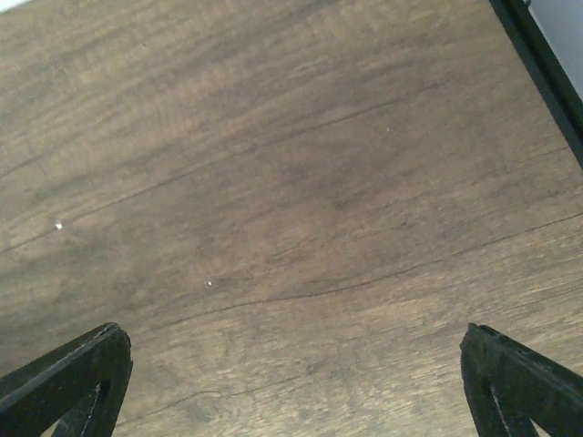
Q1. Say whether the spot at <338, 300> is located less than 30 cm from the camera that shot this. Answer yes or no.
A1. Yes

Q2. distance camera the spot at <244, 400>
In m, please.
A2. 0.195 m

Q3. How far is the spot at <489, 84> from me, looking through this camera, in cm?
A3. 21.0 cm

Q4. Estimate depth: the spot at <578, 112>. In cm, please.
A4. 22.3 cm

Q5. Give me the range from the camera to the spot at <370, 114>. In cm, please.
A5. 21.4 cm

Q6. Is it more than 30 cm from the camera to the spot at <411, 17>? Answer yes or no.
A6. No

